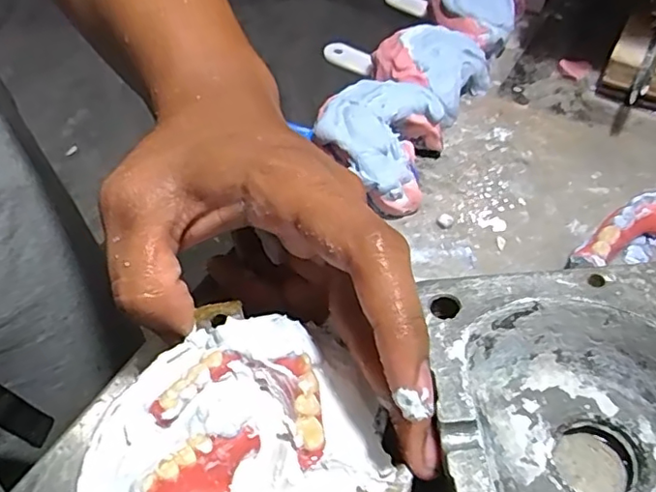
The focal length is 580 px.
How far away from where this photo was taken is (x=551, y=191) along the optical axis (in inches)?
12.04

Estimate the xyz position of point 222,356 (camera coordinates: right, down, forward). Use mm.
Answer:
(-36, 39, 201)

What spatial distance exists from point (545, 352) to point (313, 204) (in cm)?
11.0

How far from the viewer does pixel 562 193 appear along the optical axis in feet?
1.005

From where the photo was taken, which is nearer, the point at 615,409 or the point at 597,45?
the point at 615,409

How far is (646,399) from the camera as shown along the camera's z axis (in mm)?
202

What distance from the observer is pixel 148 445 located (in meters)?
0.185

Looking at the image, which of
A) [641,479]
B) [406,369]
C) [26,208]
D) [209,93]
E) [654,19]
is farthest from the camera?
[26,208]

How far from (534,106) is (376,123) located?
12.4 cm

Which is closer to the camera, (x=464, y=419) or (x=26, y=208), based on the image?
(x=464, y=419)

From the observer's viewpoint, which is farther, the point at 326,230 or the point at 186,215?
the point at 186,215

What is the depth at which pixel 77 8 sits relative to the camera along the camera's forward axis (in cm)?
30.4

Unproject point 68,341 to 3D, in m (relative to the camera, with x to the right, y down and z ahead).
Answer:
(-0.219, 0.084, 0.512)

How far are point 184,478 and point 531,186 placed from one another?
22.9 cm

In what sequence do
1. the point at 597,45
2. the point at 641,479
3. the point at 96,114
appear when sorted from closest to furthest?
1. the point at 641,479
2. the point at 597,45
3. the point at 96,114

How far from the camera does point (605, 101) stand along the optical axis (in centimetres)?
36.1

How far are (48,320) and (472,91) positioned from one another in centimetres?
37.3

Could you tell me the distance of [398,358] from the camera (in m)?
0.161

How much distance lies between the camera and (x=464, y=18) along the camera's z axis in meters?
0.383

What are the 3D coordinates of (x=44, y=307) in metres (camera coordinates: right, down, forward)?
(-0.223, 0.052, 0.483)

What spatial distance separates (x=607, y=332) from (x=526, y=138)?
163mm

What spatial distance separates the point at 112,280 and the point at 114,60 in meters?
0.151

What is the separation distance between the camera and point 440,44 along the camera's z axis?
1.128ft
